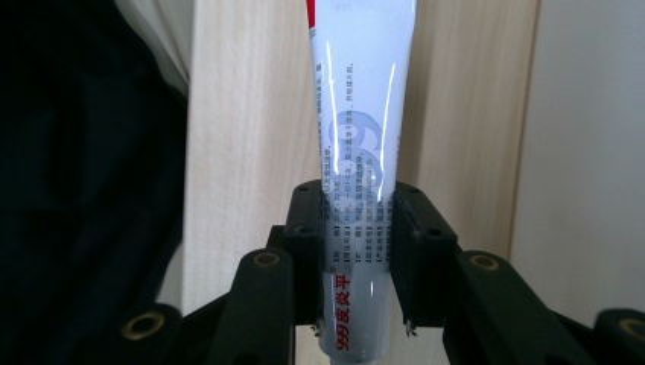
1. Estimate depth: the point at (238, 98).
A) 3.6 in
B) 6.1 in
B
2. Which would the camera see as farther away: the point at (426, 234) or the point at (190, 107)?
A) the point at (426, 234)
B) the point at (190, 107)
B
3. Please verify whether the lens is less than 13 in from the point at (557, 289).
A) No
B) Yes
B
4. Which one is less deep in the scene, the point at (250, 271) or the point at (598, 111)?
A) the point at (598, 111)
B) the point at (250, 271)
B
